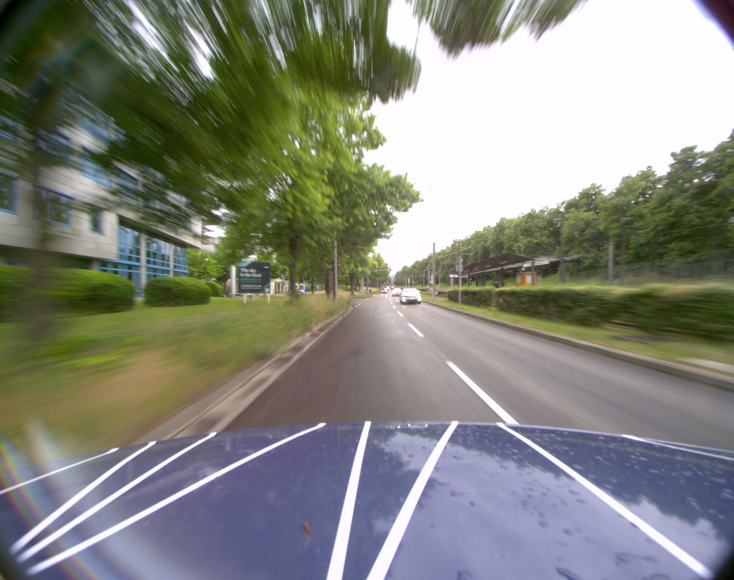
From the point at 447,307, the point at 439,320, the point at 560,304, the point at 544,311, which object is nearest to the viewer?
the point at 560,304

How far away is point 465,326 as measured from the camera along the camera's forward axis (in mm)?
10270

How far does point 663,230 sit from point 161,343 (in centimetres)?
4959

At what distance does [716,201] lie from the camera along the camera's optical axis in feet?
86.7

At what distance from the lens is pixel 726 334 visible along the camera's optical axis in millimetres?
5241

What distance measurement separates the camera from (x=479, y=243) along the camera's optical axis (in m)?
76.6

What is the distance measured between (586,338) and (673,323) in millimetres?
1686

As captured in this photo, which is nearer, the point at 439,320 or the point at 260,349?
the point at 260,349

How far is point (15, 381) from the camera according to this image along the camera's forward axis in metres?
2.45

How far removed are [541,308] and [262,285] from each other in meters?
22.3

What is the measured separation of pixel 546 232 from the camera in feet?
179

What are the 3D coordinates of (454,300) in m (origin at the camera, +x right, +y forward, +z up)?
(7.86, 23.51, -0.72)

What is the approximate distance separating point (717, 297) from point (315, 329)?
10087 millimetres

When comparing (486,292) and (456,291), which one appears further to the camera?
(456,291)

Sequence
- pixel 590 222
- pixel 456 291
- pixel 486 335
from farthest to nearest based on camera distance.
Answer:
1. pixel 590 222
2. pixel 456 291
3. pixel 486 335

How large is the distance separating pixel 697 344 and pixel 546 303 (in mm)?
5151

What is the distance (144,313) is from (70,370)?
43.1 ft

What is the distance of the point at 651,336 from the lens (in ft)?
21.5

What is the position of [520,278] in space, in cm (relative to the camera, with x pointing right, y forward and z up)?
(1537, 2608, 141)

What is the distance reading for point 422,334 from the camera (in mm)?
9015

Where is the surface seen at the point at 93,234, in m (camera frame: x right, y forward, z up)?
(-18.43, 17.28, 3.91)

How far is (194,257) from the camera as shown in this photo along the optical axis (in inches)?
1728

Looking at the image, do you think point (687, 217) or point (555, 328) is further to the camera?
point (687, 217)
